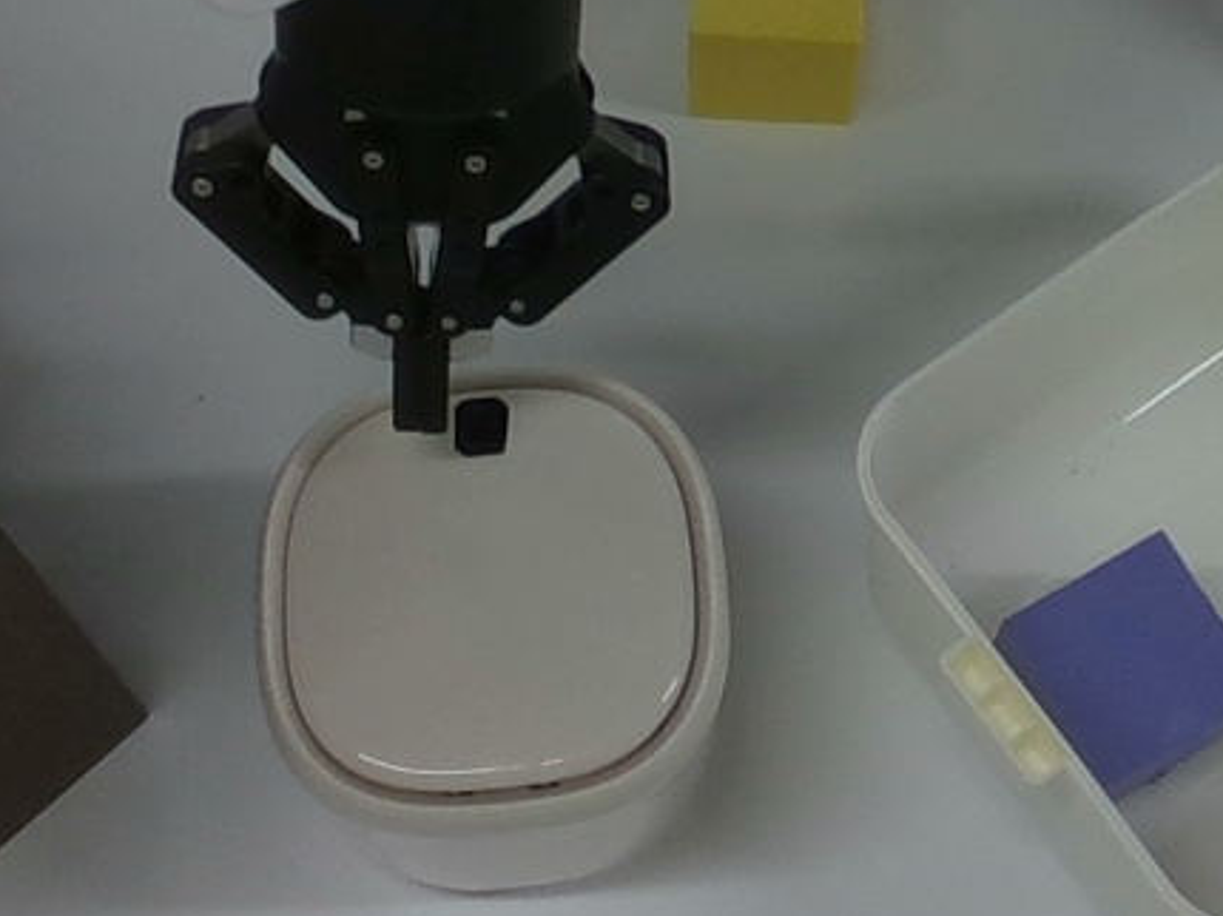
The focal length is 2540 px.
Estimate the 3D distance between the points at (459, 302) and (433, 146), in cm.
5.2
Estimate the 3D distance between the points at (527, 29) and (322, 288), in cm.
11.0
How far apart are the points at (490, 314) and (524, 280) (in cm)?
1.9
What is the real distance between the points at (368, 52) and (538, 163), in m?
0.07
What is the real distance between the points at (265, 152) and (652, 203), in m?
0.10
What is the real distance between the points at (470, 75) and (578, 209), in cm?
8.0
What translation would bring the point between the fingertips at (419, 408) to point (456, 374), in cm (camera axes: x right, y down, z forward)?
1.2, -1.1, -1.7
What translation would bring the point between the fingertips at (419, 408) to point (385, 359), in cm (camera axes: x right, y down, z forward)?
-0.6, -1.5, -2.1
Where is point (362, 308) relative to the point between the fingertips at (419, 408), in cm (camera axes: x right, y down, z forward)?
-1.0, -2.9, -3.4
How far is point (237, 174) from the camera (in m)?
0.64
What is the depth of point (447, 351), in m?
0.68
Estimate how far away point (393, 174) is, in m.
0.63
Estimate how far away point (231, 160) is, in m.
0.64
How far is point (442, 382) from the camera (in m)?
0.69
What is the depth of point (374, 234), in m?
0.64
